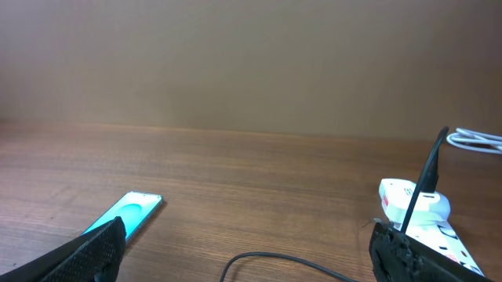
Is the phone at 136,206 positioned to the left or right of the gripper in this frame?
Left.
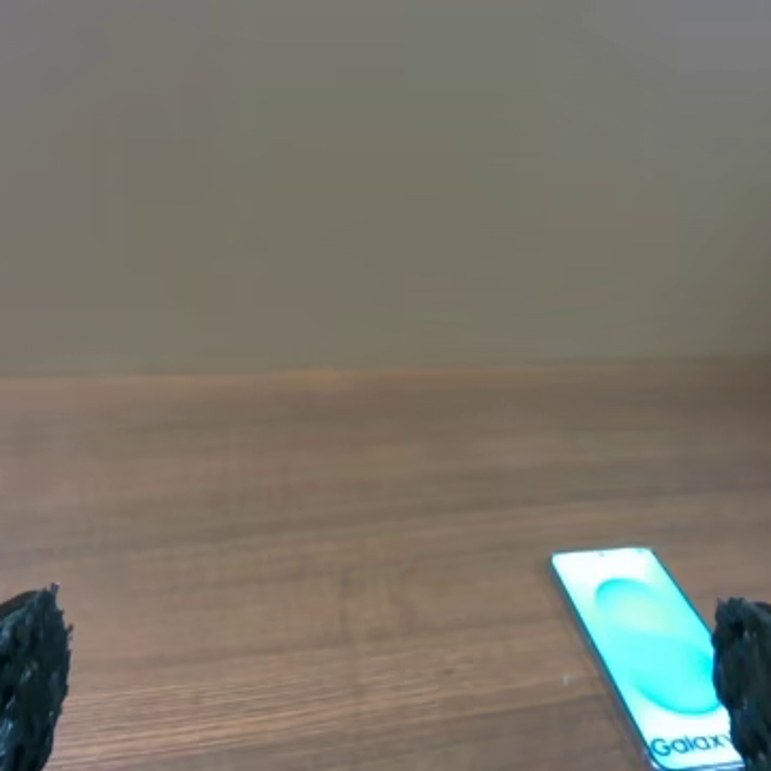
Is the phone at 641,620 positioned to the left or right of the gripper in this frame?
Right.
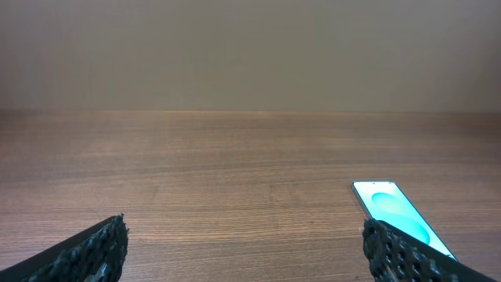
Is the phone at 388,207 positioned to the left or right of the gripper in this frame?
Right.
